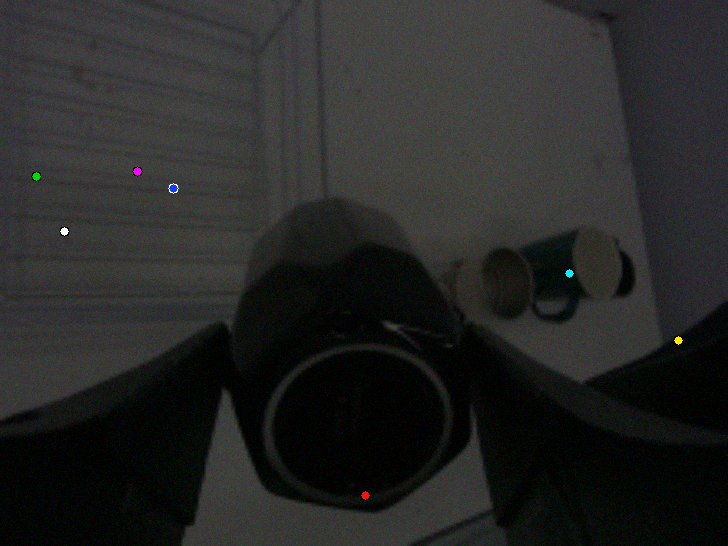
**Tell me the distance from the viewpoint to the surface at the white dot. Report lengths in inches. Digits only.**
13.5

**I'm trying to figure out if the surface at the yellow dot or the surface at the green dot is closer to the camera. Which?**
surface at the yellow dot

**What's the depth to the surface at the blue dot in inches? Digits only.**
15.3

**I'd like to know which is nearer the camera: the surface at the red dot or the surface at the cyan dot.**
surface at the red dot

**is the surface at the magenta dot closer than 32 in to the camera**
yes

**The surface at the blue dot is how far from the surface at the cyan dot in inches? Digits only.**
16.1

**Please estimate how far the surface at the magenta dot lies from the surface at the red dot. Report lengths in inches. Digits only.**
14.1

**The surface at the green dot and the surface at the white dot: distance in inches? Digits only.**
1.8

